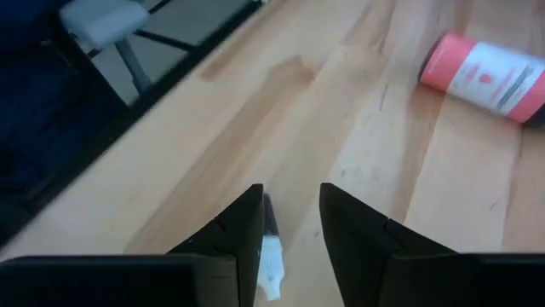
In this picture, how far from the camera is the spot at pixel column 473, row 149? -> 16.5 cm
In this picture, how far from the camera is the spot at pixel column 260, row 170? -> 17.0 cm
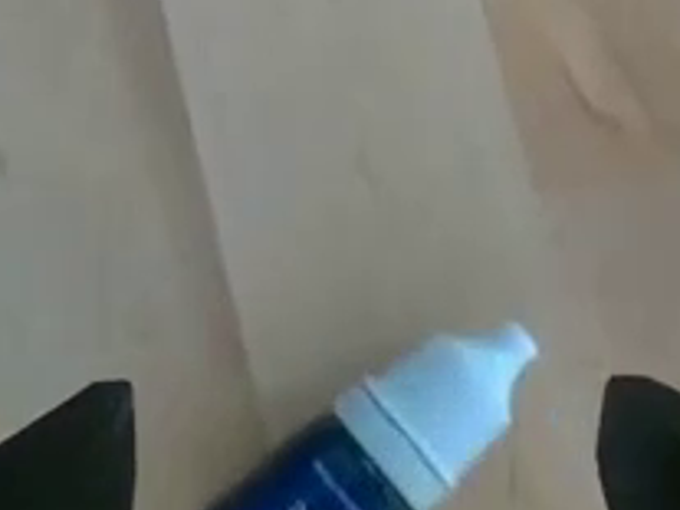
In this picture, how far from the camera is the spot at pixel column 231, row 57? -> 15.1 cm
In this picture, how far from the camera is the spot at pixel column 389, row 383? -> 13.3 cm
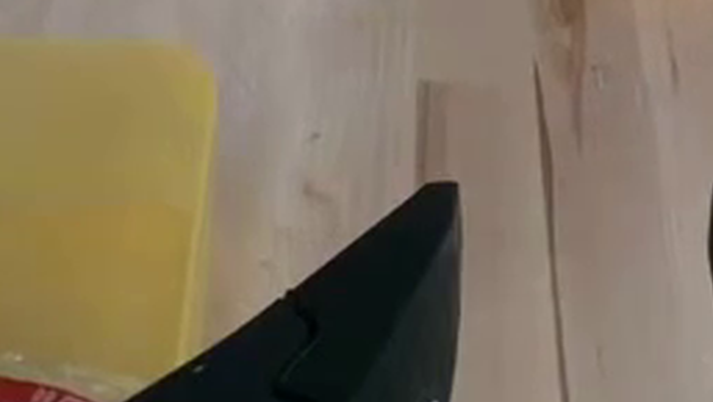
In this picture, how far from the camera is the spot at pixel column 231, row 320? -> 28.1 cm
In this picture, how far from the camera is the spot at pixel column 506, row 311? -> 28.3 cm
